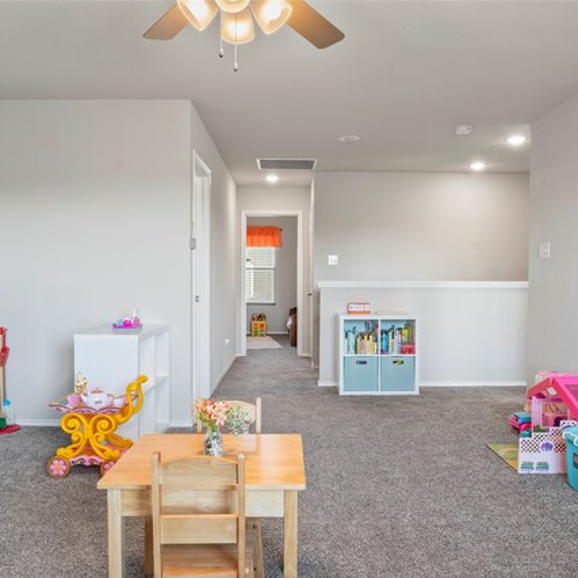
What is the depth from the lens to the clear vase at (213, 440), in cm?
188.1
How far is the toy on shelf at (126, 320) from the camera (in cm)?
397.6
